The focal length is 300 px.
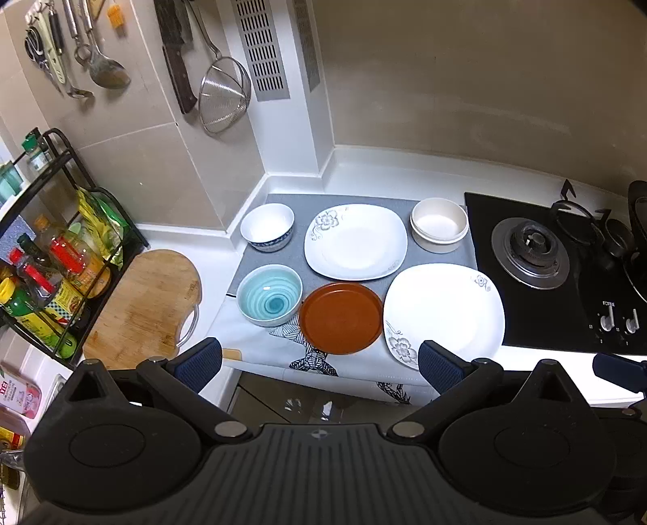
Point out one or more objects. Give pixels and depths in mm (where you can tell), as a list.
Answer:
- blue-swirl bowl (269,299): 560 mm
- brown round plate (341,317): 518 mm
- grey mat (283,201)
- cream bowl (439,224): 621 mm
- strainer (224,96): 464 mm
- wooden cutting board (145,306): 590 mm

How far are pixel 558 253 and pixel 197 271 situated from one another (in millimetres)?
819

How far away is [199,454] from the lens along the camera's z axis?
0.049 m

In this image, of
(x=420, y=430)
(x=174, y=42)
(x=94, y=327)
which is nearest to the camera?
(x=420, y=430)

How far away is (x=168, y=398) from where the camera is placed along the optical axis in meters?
0.069

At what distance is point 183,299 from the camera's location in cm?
58.9

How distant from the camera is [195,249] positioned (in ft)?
2.293

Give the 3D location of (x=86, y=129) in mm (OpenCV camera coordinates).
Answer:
(-506, -309, 453)

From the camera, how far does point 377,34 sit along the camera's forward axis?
51.5cm

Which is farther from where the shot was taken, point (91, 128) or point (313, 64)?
point (313, 64)

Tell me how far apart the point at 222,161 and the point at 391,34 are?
46.4cm

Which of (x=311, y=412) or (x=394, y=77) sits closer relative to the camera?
(x=311, y=412)

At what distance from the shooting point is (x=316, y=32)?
535 millimetres

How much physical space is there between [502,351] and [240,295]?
474 millimetres

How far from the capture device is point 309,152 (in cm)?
67.4

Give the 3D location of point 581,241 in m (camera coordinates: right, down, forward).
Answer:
(0.632, -0.081, 0.553)

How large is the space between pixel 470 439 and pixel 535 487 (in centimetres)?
1.9

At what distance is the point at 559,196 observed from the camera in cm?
66.7
